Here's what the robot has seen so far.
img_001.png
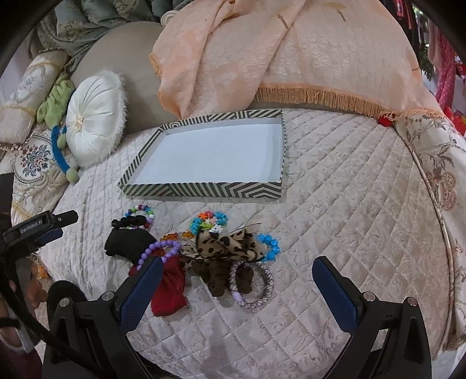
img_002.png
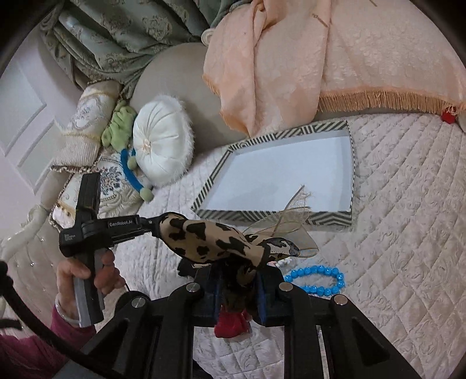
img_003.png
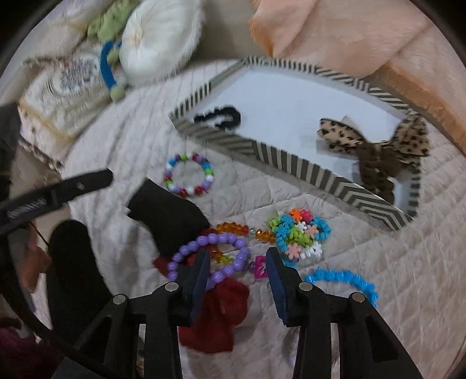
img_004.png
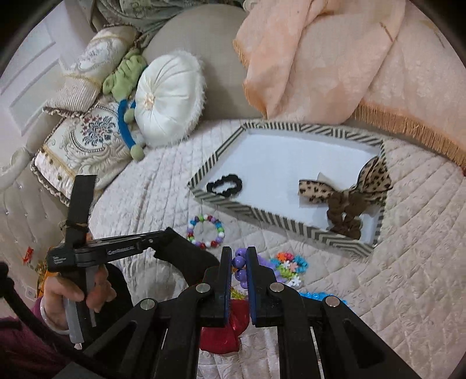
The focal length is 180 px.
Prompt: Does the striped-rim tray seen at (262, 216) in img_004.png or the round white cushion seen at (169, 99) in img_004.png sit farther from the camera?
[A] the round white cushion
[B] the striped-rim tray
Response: [A] the round white cushion

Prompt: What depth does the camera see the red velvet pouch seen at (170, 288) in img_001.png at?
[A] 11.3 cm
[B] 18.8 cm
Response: [B] 18.8 cm

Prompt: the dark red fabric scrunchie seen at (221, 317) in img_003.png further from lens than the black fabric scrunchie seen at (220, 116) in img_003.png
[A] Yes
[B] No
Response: [B] No

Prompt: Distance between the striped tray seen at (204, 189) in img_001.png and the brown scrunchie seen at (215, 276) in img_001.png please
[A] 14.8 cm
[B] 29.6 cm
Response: [A] 14.8 cm

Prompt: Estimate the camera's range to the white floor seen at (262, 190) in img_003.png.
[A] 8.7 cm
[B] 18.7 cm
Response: [B] 18.7 cm

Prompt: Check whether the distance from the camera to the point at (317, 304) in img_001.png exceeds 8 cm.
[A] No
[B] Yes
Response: [B] Yes

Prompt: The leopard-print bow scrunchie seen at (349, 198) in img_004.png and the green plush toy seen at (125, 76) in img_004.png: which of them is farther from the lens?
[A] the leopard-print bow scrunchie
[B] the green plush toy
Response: [B] the green plush toy

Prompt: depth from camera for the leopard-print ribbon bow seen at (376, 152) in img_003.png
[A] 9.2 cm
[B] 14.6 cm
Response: [B] 14.6 cm

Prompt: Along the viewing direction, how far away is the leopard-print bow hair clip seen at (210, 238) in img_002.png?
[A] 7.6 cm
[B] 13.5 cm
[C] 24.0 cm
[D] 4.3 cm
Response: [A] 7.6 cm

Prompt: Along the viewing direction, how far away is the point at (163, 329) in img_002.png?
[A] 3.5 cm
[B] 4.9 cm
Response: [B] 4.9 cm

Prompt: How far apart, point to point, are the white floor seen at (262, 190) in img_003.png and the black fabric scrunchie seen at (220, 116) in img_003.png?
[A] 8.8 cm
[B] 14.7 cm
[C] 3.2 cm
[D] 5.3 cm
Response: [B] 14.7 cm

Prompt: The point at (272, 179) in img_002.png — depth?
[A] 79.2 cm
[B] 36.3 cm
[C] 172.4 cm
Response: [B] 36.3 cm

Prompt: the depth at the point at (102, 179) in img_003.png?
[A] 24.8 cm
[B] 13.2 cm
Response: [B] 13.2 cm

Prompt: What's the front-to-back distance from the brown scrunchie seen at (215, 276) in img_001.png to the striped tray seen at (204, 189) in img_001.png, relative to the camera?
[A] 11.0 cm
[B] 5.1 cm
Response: [A] 11.0 cm

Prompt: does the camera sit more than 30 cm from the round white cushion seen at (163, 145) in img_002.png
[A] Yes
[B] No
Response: [A] Yes

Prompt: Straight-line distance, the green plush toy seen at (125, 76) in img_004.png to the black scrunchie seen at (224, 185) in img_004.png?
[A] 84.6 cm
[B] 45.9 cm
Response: [A] 84.6 cm

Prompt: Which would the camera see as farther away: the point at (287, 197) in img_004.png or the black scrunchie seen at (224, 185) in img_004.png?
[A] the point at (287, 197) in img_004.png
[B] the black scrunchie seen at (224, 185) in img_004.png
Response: [B] the black scrunchie seen at (224, 185) in img_004.png

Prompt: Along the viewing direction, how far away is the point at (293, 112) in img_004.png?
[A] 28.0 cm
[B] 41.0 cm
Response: [B] 41.0 cm

